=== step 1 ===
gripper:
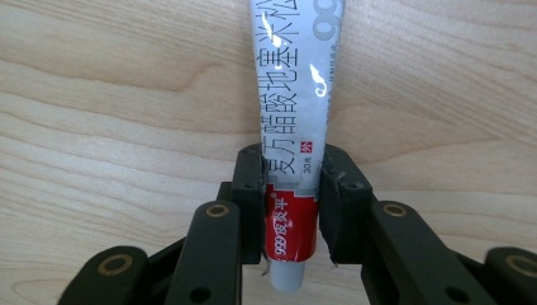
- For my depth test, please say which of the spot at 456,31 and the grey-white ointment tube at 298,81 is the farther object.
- It's the spot at 456,31.
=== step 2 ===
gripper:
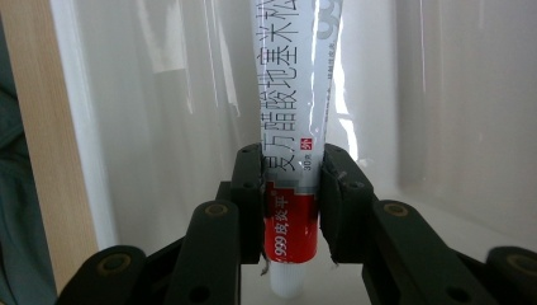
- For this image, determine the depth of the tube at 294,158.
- 9.0 centimetres from the camera.
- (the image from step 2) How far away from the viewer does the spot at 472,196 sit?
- Estimated at 20.3 centimetres.
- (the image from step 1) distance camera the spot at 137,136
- Depth: 10.6 centimetres.
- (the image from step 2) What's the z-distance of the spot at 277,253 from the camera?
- It's roughly 10.6 centimetres from the lens.
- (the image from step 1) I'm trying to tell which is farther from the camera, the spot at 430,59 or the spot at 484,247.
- The spot at 484,247 is the more distant one.
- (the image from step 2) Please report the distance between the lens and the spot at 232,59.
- The depth is 19.7 centimetres.
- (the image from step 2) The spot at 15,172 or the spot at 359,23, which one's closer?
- The spot at 359,23.
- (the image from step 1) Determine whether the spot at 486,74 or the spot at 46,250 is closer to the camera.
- The spot at 486,74.
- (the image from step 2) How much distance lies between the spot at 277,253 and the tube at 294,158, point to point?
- Approximately 4.1 centimetres.
